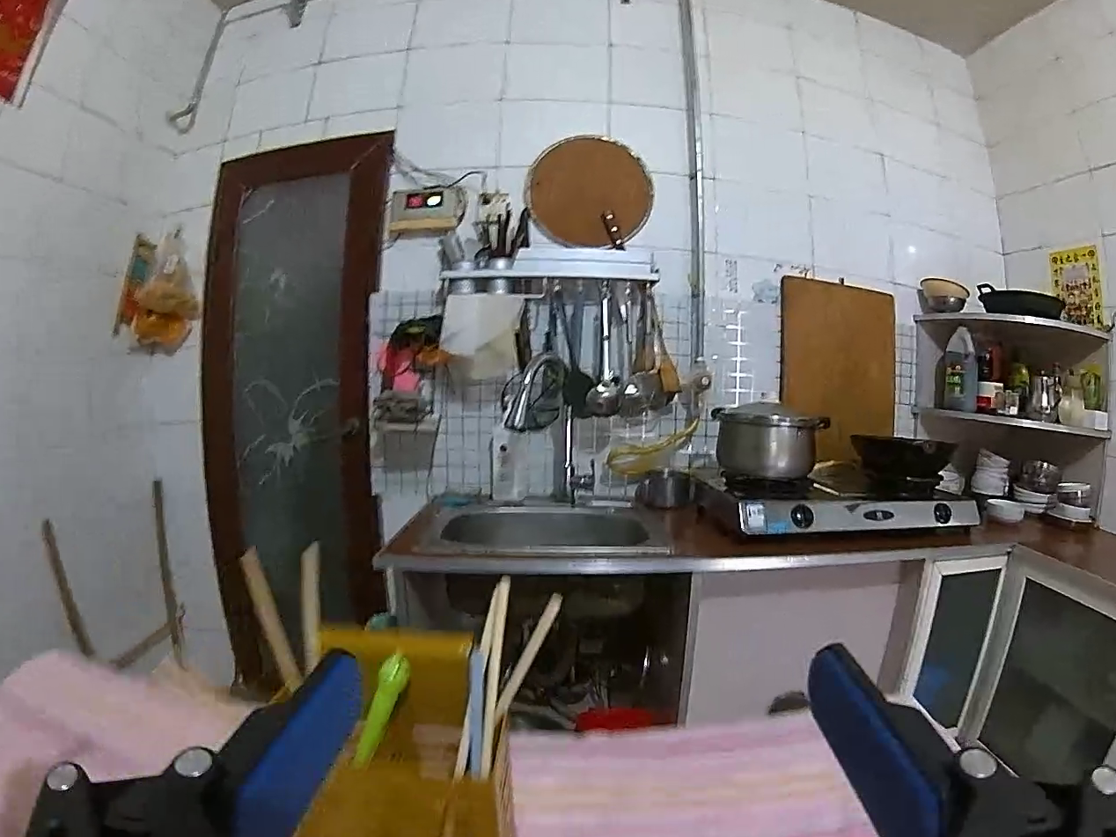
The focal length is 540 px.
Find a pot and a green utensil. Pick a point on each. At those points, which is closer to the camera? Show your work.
Pot: at (764, 438), depth ~ 117.9 cm
Green utensil: at (392, 680), depth ~ 29.2 cm
Compare the depths: 29.2 < 117.9
Closer: green utensil
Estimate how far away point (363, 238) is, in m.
1.40
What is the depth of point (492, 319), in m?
1.34
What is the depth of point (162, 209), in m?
1.29
